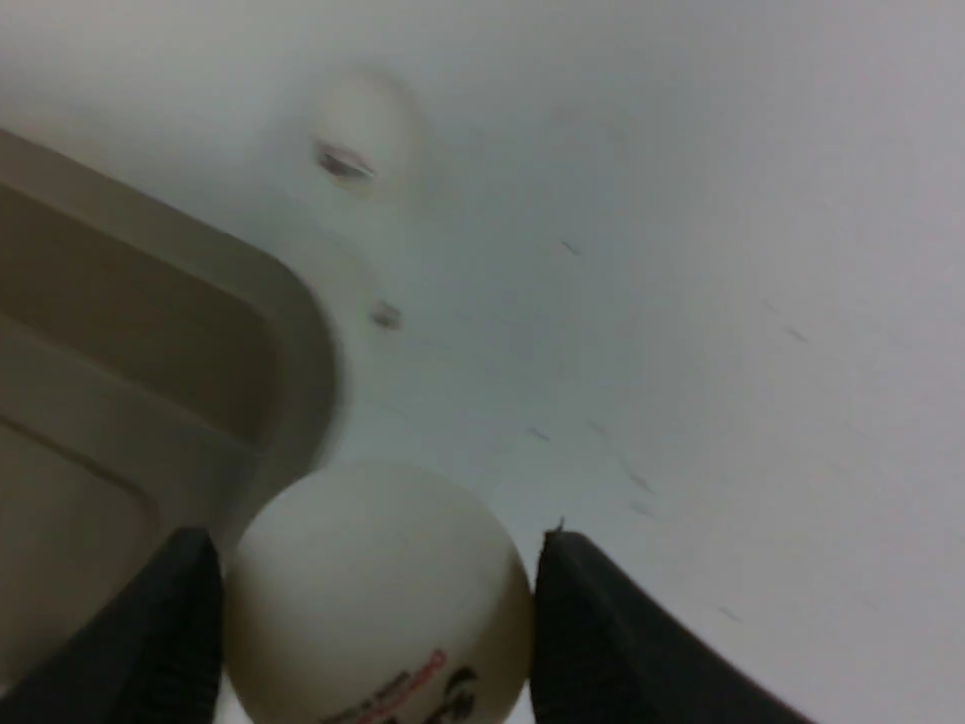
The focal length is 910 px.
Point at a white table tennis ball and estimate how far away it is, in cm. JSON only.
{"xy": [377, 604], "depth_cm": 10.0}
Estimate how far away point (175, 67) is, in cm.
33.6
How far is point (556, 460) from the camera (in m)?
0.289
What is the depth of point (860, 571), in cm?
27.1
